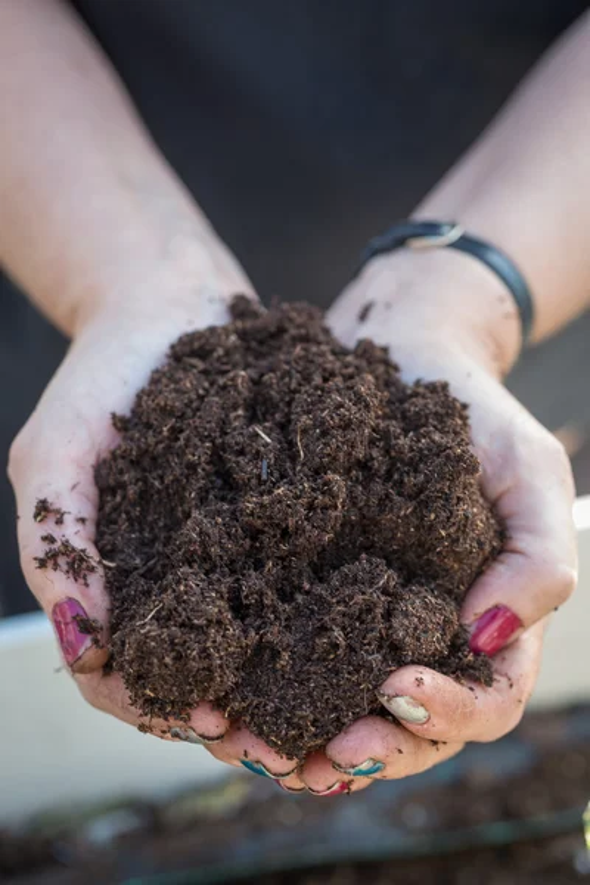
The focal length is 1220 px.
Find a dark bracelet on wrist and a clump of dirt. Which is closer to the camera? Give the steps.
Dark bracelet on wrist: at (463, 245), depth: about 44.5 cm
Clump of dirt: at (286, 528), depth: about 36.1 cm
Compare the depths: 36.1 < 44.5
Closer to the camera: clump of dirt
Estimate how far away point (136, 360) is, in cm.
40.8
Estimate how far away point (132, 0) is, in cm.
49.8
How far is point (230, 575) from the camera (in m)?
0.36
